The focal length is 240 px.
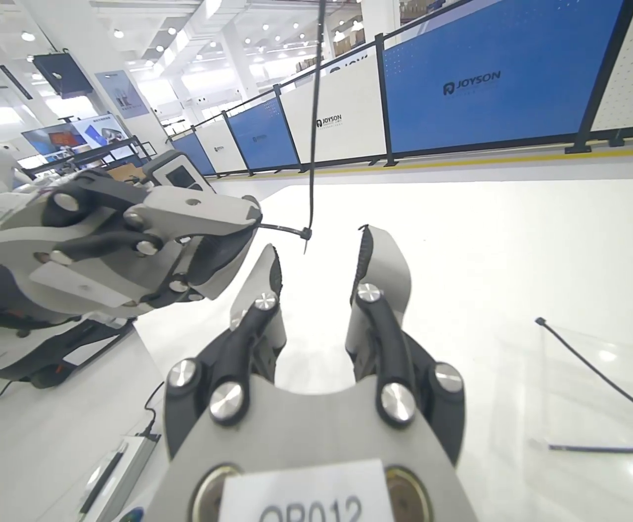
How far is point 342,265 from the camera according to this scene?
0.355 metres

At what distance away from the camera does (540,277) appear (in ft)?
0.802

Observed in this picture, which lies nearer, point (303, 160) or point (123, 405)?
point (123, 405)

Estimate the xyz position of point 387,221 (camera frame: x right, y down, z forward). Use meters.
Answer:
(0.130, -0.053, 0.420)

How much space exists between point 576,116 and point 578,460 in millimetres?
2391

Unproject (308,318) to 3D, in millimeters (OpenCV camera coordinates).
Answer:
(-13, 89, 286)

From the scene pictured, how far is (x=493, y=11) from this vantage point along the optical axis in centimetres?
146.9

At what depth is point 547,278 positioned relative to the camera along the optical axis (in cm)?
24.1

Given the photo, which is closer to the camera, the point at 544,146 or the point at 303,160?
the point at 544,146

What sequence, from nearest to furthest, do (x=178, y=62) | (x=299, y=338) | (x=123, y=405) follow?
(x=299, y=338), (x=123, y=405), (x=178, y=62)

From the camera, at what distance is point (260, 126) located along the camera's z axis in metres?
3.074

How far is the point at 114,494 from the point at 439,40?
121.72 inches

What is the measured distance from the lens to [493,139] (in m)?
1.867

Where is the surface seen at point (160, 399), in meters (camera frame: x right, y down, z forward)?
(-0.748, 0.707, 1.030)

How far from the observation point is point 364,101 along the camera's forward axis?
2230mm

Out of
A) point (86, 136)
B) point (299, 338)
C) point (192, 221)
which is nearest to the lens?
point (192, 221)

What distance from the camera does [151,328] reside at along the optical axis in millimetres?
344

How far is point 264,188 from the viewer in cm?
293.2

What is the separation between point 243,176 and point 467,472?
13.346ft

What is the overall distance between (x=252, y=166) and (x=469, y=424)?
13.021ft

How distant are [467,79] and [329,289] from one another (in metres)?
2.284

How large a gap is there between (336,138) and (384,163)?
2.130 feet
